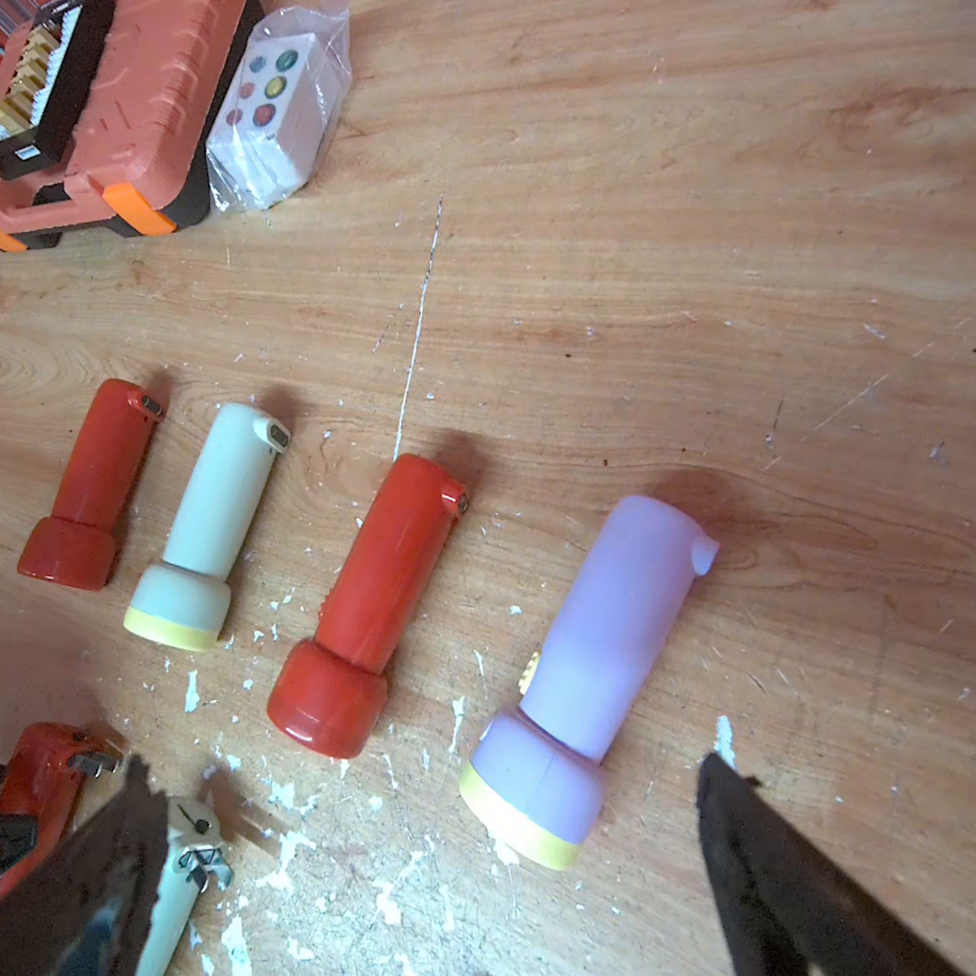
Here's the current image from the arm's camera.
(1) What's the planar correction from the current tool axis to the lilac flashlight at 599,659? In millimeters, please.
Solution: Move the gripper 58 mm right and 51 mm down.
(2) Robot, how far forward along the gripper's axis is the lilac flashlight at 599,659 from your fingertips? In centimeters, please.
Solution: That'd be 8.9 cm.
